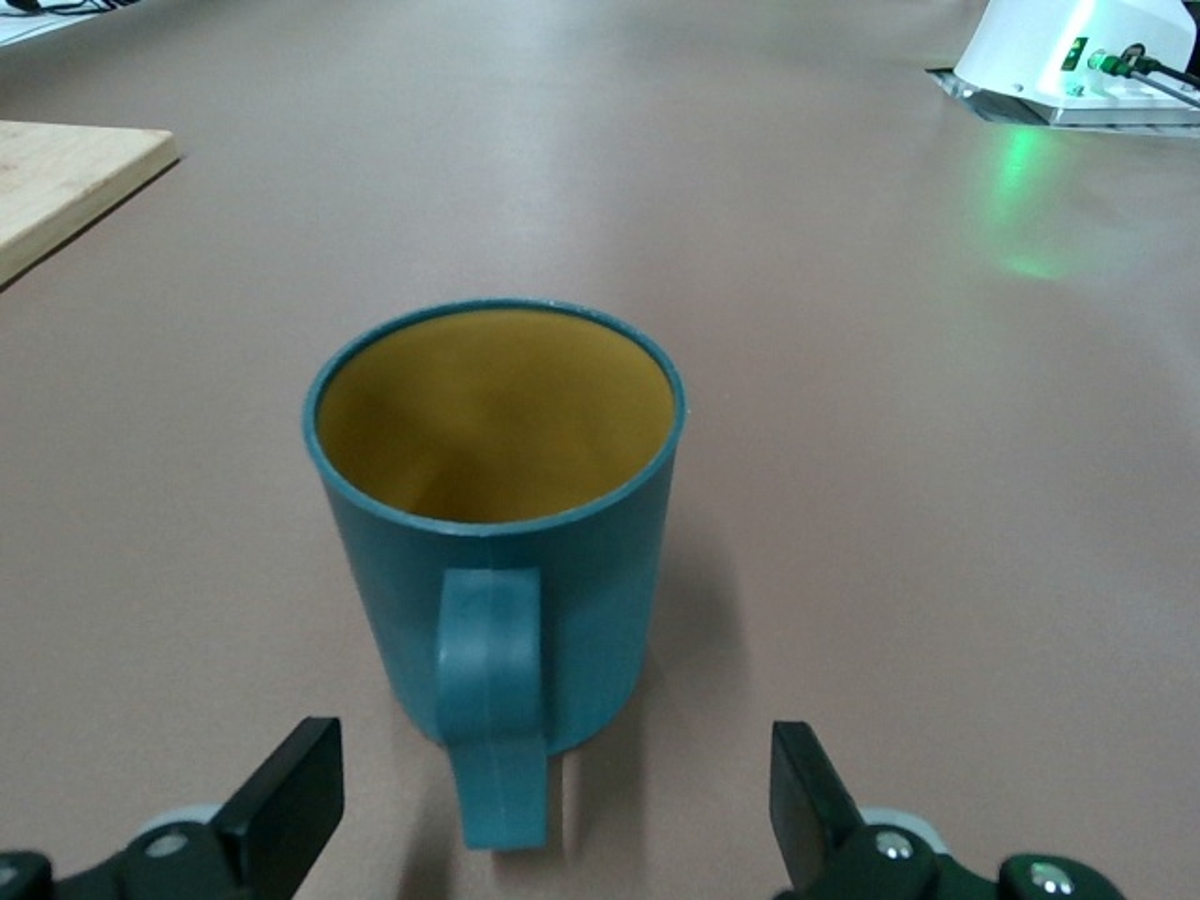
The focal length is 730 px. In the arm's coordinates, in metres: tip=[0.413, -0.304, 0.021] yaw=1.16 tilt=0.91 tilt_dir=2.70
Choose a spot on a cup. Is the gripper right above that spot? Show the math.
Cup: pixel (497, 544)
Spot straight below the gripper: (560, 732)
Offset right in the image ≈ -0.010 m
Offset up in the image ≈ 0.005 m
Image right, in the arm's axes = (cos(yaw), sin(yaw)) = (cos(1.16), sin(1.16)) = (0.399, 0.917)
Image up, in the arm's axes = (-sin(yaw), cos(yaw)) = (-0.917, 0.399)
Move = offset right · image right + offset up · image up = -0.010 · (0.399, 0.917) + 0.005 · (-0.917, 0.399) = (-0.009, -0.007) m
Goal = tip + move = (0.413, -0.304) + (-0.009, -0.007) = (0.404, -0.311) m
Length of the move = √((-0.009)² + (-0.007)²) = 0.011 m
Lined up (within 0.02 m)? 0.011 < 0.02, so yes
